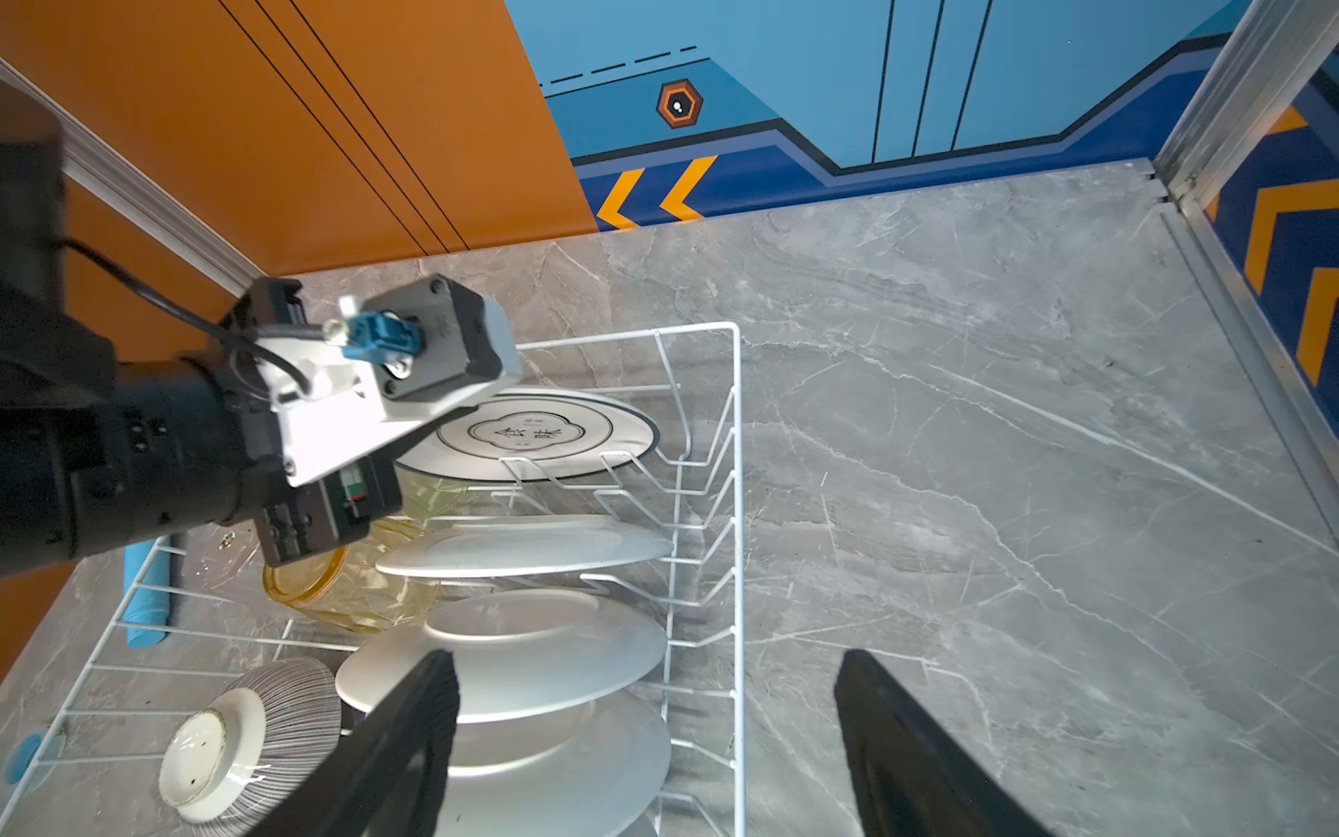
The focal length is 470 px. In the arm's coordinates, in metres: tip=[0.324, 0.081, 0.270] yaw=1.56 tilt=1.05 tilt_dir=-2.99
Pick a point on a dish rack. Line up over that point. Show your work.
Dish rack: at (676, 489)
Where the gripper would land: (736, 698)
Gap right in the picture ≈ -0.049 m
Gap up in the picture ≈ 0.143 m
Picture right, in the arm's axes = (cos(yaw), sin(yaw)) = (cos(1.56), sin(1.56)) = (0.011, 1.000)
Picture up, in the arm's axes = (-sin(yaw), cos(yaw)) = (-1.000, 0.011)
Move = gap right × picture right + gap up × picture up = -0.049 × (0.011, 1.000) + 0.143 × (-1.000, 0.011) = (-0.144, -0.047) m
Goal = tip + move = (0.324, 0.081) + (-0.144, -0.047) = (0.180, 0.034) m
Distance to move = √((-0.144)² + (-0.047)²) = 0.151 m
Lined up already (within 0.02 m)? 0.151 ≥ 0.02, so no
